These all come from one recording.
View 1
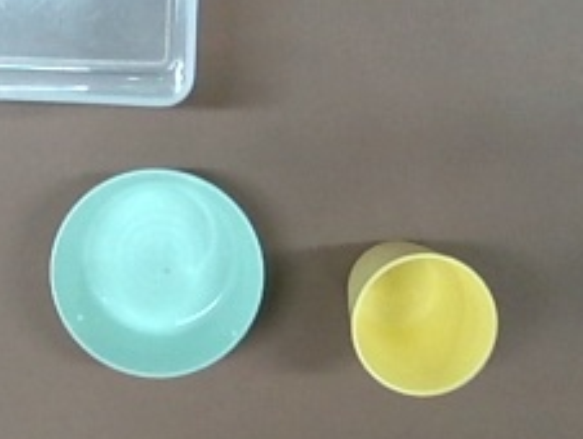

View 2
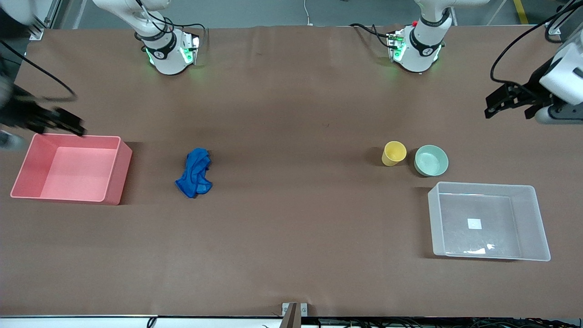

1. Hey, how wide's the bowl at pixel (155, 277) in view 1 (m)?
Approximately 0.124 metres.
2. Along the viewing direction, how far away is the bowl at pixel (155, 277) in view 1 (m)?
Approximately 0.601 metres.
